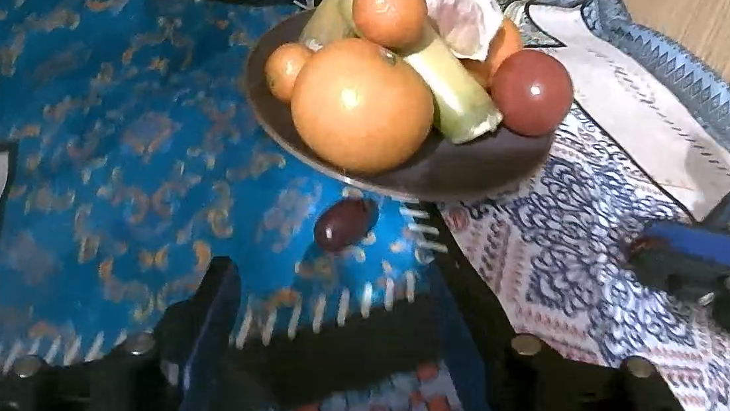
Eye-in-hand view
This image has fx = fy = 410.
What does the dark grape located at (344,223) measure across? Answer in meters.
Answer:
0.020
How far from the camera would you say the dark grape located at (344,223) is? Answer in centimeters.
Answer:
17.2
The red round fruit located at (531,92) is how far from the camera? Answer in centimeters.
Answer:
19.6
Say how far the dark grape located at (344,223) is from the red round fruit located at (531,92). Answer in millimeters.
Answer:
120
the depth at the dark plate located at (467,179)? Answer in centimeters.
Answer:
19.4
